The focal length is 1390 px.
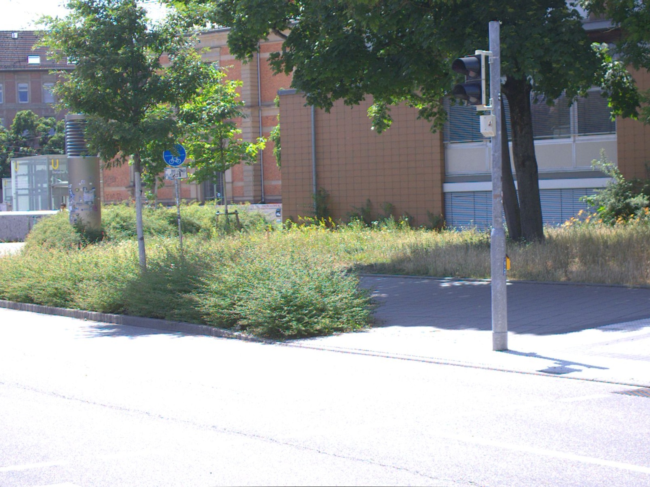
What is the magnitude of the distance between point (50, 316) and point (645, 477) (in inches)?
617

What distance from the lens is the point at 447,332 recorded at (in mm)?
17227

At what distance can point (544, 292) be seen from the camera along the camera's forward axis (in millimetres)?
21375

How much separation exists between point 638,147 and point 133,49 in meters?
19.8

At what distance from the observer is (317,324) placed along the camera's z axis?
684 inches

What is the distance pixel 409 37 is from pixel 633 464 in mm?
19524

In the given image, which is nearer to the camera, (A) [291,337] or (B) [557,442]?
(B) [557,442]

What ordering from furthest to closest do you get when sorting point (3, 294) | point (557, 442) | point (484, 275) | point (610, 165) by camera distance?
point (610, 165), point (3, 294), point (484, 275), point (557, 442)

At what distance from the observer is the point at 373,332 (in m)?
17.7

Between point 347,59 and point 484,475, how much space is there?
63.7ft

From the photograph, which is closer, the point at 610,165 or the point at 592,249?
the point at 592,249

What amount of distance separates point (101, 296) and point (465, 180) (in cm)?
2114

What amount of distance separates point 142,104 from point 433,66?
272 inches

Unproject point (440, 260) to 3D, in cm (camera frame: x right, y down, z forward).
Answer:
(223, 33, 2691)

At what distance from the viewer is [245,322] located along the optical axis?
18244 mm

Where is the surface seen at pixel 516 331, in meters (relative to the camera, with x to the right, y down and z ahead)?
(2.06, 0.94, 14.94)

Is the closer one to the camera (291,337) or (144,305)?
(291,337)

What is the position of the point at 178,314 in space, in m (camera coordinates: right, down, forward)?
(-2.07, 1.00, 19.61)

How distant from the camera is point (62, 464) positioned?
8762 millimetres

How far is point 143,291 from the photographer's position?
66.6ft

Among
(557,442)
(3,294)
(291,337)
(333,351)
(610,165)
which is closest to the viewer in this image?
(557,442)

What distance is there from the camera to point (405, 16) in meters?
24.2

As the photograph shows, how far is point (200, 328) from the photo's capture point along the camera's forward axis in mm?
18864
